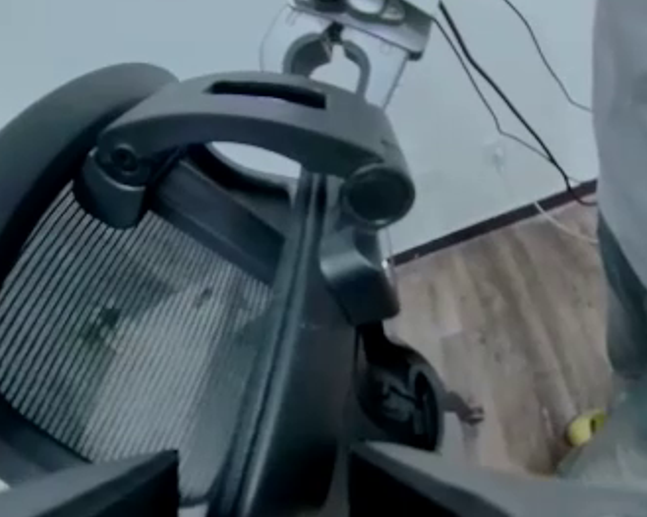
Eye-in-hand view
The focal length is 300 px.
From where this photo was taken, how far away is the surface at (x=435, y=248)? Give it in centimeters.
Looks like 126.3 cm.
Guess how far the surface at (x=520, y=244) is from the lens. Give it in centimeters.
113.7 cm, roughly.
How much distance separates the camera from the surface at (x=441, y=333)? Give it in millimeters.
Estimated at 1064 mm.
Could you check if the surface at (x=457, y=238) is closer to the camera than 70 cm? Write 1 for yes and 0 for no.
0
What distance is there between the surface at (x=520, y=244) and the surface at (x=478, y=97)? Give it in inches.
They're about 22.4 in apart.
